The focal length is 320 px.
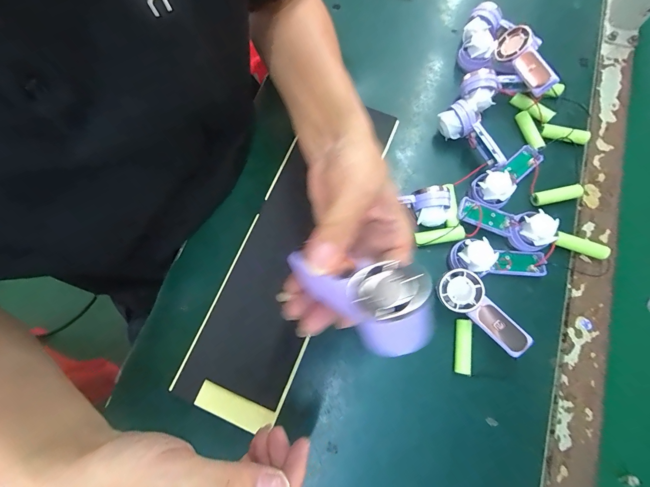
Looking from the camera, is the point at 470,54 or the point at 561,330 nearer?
the point at 561,330

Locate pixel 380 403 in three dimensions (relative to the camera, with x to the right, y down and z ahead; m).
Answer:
(0.053, 0.152, 0.302)

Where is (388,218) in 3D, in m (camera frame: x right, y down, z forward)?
(0.046, -0.018, 0.231)

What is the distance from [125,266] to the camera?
32.6cm

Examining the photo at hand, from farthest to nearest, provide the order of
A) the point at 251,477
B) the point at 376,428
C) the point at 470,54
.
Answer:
the point at 470,54
the point at 376,428
the point at 251,477

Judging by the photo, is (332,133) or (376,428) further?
(376,428)

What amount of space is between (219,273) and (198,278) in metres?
0.022

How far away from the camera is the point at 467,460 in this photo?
28.5 cm

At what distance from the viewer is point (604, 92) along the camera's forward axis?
1.323 ft

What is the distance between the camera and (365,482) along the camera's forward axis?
285mm

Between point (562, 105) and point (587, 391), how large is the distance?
1.052 feet

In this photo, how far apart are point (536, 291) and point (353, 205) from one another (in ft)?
0.791

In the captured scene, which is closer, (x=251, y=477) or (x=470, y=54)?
(x=251, y=477)

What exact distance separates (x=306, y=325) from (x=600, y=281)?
31.2 cm

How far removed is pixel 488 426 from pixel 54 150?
1.333 ft

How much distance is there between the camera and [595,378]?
0.979 ft

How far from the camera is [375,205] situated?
0.738 feet

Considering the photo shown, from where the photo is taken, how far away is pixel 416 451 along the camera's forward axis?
290 mm

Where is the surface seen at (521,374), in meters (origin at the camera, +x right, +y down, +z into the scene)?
(0.186, 0.124, 0.301)

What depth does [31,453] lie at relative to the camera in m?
0.181

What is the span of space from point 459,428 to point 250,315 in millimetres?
225

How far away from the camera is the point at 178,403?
304mm

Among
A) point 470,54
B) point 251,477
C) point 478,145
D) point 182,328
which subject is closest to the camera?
point 251,477
